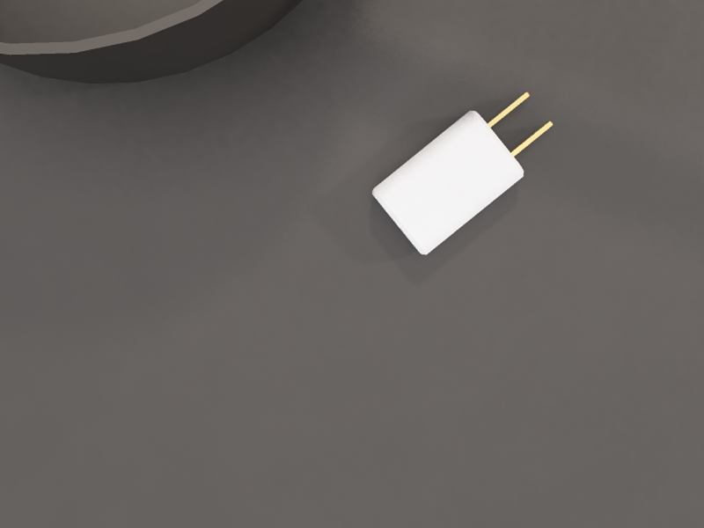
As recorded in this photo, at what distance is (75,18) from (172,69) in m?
0.043

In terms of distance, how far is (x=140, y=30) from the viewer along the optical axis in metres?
0.387

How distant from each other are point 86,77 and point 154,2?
4.3cm

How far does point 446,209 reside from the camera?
48.5 centimetres

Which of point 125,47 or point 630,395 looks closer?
point 125,47

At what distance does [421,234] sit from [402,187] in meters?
0.017

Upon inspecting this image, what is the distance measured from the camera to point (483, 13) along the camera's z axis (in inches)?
19.73

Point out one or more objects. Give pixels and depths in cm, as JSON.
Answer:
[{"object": "charger", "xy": [451, 179], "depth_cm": 48.5}]

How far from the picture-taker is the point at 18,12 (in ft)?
1.631

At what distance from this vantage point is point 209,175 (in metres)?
0.503

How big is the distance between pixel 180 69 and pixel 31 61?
87mm

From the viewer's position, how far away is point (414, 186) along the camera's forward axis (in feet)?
1.590

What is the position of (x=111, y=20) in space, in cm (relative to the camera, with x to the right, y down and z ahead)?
(-8.3, -8.4, 49.7)

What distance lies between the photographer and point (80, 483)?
506 millimetres

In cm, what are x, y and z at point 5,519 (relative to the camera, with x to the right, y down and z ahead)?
(-12.2, 9.0, 50.7)

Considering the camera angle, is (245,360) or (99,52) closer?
(99,52)

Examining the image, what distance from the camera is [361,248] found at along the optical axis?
1.653ft
